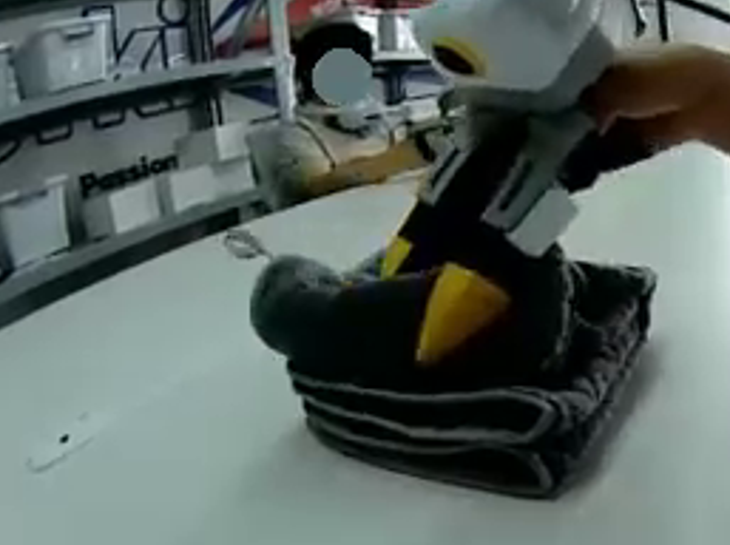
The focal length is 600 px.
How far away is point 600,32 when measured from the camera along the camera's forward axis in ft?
0.831

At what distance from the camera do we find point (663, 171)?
1044 millimetres

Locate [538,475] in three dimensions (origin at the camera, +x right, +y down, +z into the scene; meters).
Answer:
(0.070, 0.084, 0.231)

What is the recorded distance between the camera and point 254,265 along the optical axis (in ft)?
2.655

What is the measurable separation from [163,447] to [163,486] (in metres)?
0.049

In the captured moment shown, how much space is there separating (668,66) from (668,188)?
70.4cm

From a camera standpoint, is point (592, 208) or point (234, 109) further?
point (234, 109)

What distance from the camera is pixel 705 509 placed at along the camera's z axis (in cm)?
19.6

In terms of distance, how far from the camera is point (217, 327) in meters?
0.569

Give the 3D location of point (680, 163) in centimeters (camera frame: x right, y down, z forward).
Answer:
(64.3, -25.3, 113.2)

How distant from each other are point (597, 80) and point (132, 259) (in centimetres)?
264.1

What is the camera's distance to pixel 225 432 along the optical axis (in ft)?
1.169

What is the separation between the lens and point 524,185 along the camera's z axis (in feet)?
0.853

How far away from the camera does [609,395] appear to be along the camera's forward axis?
0.930 feet

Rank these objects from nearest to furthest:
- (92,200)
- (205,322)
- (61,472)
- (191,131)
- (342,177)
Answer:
(61,472), (205,322), (342,177), (92,200), (191,131)

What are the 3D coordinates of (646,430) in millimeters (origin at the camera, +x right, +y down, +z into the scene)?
(135, 76, 261)

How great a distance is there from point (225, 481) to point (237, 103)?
3.082 m

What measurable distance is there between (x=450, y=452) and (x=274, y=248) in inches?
26.48

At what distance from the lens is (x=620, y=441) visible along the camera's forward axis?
0.846ft

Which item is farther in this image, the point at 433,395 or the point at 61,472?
the point at 61,472

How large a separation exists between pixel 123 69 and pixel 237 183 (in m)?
0.949

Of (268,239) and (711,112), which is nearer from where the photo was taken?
(711,112)

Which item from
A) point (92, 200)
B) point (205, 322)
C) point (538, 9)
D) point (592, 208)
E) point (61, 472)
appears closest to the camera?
point (538, 9)
